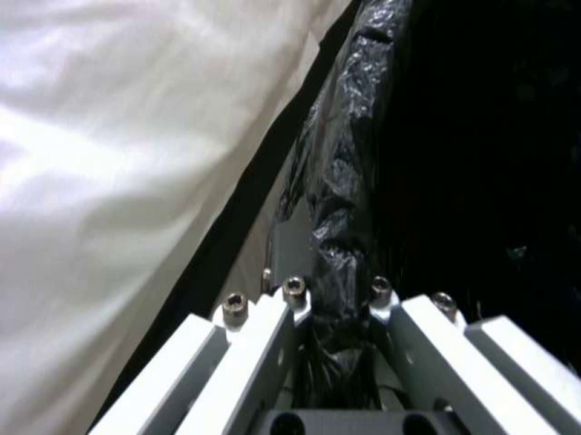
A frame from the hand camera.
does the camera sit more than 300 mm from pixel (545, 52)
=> No.
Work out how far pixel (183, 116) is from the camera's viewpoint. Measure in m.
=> 0.286 m.
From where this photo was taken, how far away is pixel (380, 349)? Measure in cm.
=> 9.9 cm.
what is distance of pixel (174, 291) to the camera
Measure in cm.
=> 34.9 cm.
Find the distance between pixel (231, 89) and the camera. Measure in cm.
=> 34.7 cm.
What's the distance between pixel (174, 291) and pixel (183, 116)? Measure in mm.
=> 157 mm.
